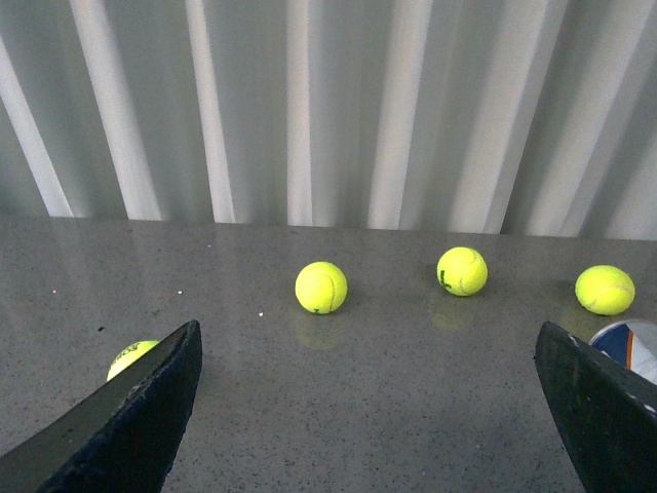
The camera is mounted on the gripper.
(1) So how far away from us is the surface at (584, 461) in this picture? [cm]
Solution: 8.3 cm
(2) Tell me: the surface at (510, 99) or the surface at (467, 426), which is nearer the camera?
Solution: the surface at (467, 426)
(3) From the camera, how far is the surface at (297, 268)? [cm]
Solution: 63.0 cm
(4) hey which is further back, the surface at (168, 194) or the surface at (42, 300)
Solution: the surface at (168, 194)
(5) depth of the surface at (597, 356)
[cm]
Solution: 8.4 cm
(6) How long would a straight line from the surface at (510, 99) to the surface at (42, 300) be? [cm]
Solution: 72.9 cm
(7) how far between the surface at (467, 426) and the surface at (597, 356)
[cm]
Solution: 36.0 cm
